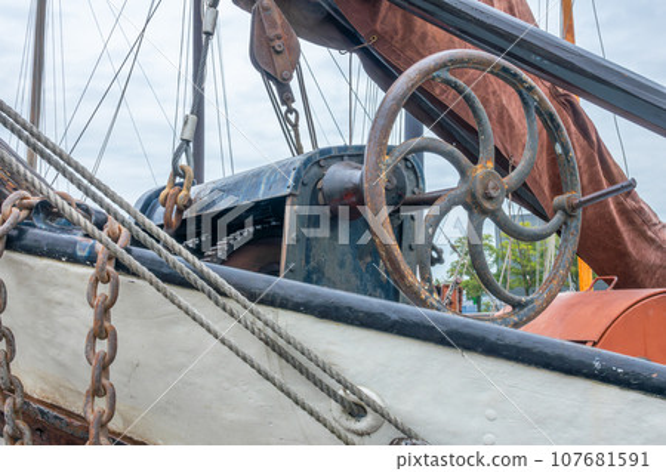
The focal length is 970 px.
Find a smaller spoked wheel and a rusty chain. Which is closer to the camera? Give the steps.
Smaller spoked wheel: at (472, 184), depth ≈ 217.3 cm
Rusty chain: at (101, 335), depth ≈ 183.3 cm
Comparison: 183.3 < 217.3
Closer: rusty chain
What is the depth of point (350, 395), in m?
1.90
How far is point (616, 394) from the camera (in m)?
1.92
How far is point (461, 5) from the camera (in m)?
2.30
